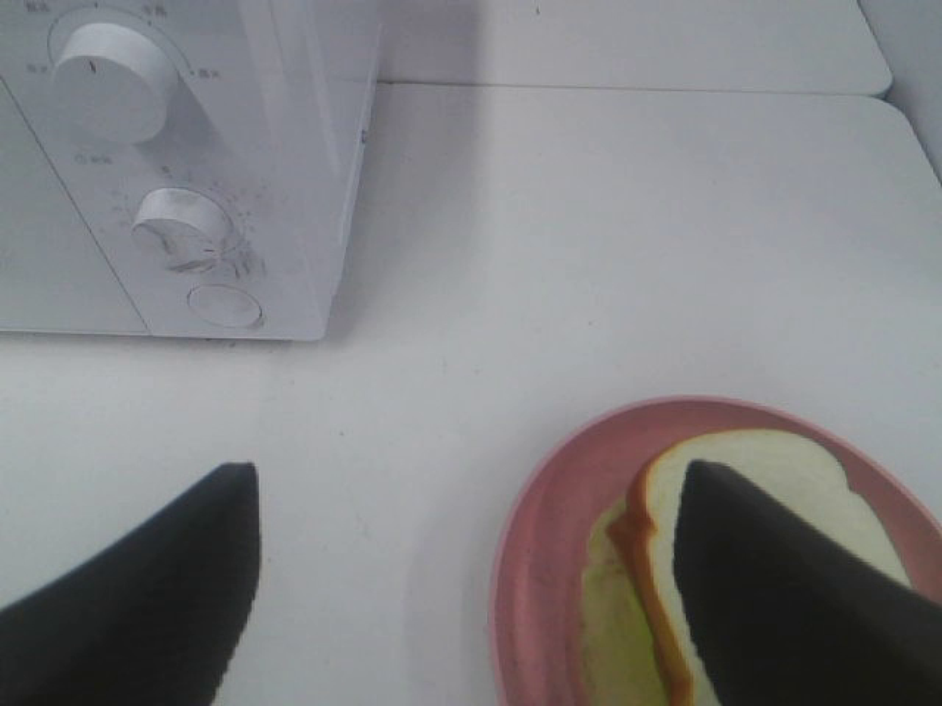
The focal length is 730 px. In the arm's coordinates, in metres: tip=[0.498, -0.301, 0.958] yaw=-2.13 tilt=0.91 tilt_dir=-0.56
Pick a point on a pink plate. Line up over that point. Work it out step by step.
Pink plate: at (583, 477)
Spot straight below the gripper: (458, 677)
Offset right in the image ~ 0.060 m
Offset up in the image ~ 0.085 m
Image right, in the arm's axes = (cos(yaw), sin(yaw)) = (cos(-2.13), sin(-2.13)) = (-0.531, -0.848)
Image up, in the arm's axes = (-sin(yaw), cos(yaw)) = (0.848, -0.531)
Move = offset right * image right + offset up * image up = 0.060 * (-0.531, -0.848) + 0.085 * (0.848, -0.531) = (0.040, -0.096) m
Target = tip + move = (0.498, -0.301) + (0.040, -0.096) = (0.538, -0.397) m
Distance to move = sqrt(0.040**2 + (-0.096)**2) = 0.104 m
Lined up before moving (within 0.02 m)? 0.104 >= 0.02, so no
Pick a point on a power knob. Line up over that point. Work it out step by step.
Power knob: at (181, 224)
Spot straight below the gripper: (458, 677)
Offset right in the image ~ -0.113 m
Offset up in the image ~ 0.154 m
Image right, in the arm's axes = (cos(yaw), sin(yaw)) = (cos(-2.13), sin(-2.13)) = (-0.531, -0.848)
Image up, in the arm's axes = (-sin(yaw), cos(yaw)) = (0.848, -0.531)
Move = offset right * image right + offset up * image up = -0.113 * (-0.531, -0.848) + 0.154 * (0.848, -0.531) = (0.191, 0.014) m
Target = tip + move = (0.498, -0.301) + (0.191, 0.014) = (0.689, -0.287) m
Distance to move = sqrt(0.191**2 + 0.014**2) = 0.192 m
Lined up before moving (within 0.02 m)? 0.192 >= 0.02, so no
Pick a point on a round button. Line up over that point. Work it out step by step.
Round button: at (115, 80)
Spot straight below the gripper: (458, 677)
Offset right in the image ~ -0.115 m
Offset up in the image ~ 0.161 m
Image right, in the arm's axes = (cos(yaw), sin(yaw)) = (cos(-2.13), sin(-2.13)) = (-0.531, -0.848)
Image up, in the arm's axes = (-sin(yaw), cos(yaw)) = (0.848, -0.531)
Move = offset right * image right + offset up * image up = -0.115 * (-0.531, -0.848) + 0.161 * (0.848, -0.531) = (0.198, 0.012) m
Target = tip + move = (0.498, -0.301) + (0.198, 0.012) = (0.696, -0.289) m
Distance to move = sqrt(0.198**2 + 0.012**2) = 0.198 m
Lined up before moving (within 0.02 m)? 0.198 >= 0.02, so no
